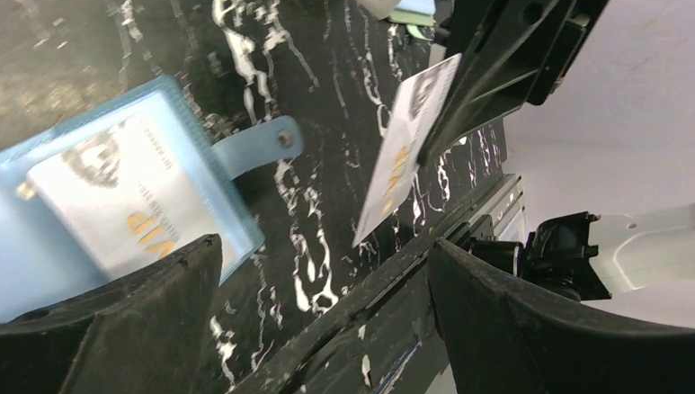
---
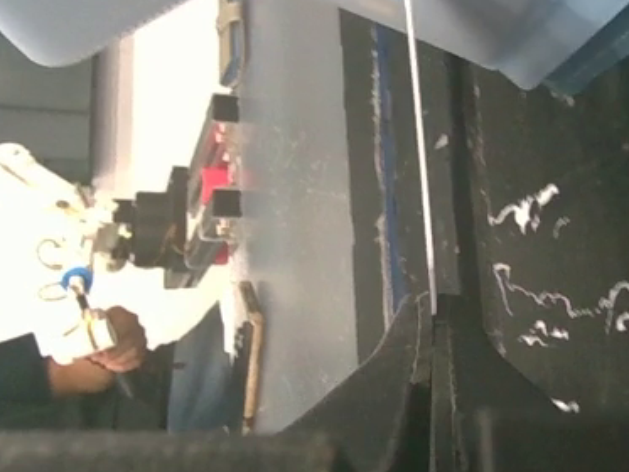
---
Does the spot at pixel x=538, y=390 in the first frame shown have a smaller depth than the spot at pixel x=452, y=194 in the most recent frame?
yes
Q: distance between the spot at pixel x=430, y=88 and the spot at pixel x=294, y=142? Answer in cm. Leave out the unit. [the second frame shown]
25.0
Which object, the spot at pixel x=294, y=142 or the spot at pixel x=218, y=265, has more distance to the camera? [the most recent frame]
spot at pixel x=218, y=265
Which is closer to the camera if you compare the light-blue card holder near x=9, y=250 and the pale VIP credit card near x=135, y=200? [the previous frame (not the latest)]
light-blue card holder
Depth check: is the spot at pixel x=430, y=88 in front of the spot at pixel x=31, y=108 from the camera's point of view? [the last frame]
yes
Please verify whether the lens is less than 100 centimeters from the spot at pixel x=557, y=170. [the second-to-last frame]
yes
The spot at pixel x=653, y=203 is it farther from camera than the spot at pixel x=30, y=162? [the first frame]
yes
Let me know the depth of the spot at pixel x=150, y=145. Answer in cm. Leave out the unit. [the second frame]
232.1
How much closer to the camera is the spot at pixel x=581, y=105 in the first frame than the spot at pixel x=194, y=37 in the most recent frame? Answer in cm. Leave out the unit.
161.5
